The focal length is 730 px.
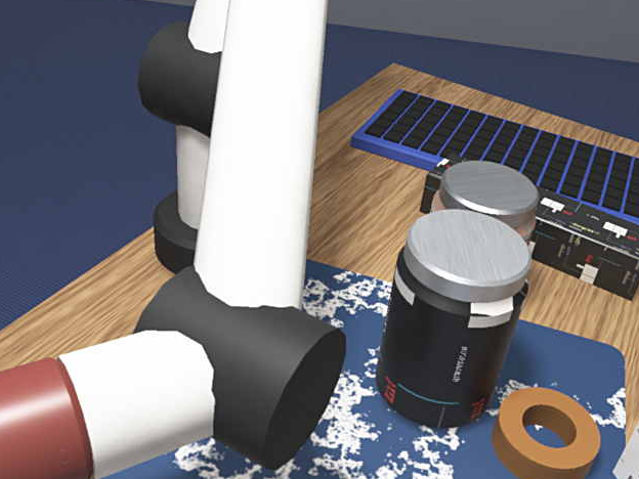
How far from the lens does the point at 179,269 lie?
0.519 m

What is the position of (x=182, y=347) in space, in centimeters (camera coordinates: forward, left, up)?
(29.4, 5.4, -4.3)

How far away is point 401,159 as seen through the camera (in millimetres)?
686

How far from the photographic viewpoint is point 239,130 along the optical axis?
0.332 m

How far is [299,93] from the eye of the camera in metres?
0.343

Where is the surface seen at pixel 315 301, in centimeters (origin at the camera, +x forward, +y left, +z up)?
(52.0, 0.2, -4.4)

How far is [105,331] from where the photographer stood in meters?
0.480

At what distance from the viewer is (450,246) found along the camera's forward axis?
39.1 centimetres

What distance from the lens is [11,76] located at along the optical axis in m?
2.588

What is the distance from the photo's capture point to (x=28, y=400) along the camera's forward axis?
0.264 m

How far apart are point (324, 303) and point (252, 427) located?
0.236 m

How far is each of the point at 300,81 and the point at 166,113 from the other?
0.153 m

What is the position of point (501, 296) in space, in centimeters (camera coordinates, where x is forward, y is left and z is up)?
(37.6, -9.4, -3.0)

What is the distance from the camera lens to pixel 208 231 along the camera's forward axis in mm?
324

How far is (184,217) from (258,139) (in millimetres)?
204

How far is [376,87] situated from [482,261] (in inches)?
18.77
